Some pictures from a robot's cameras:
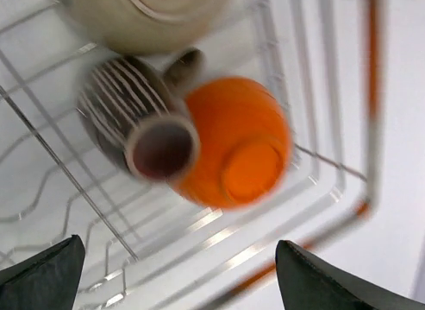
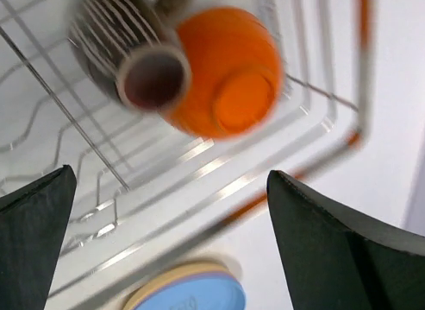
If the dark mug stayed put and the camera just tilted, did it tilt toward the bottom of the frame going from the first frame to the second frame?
Yes
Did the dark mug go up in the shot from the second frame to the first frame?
No
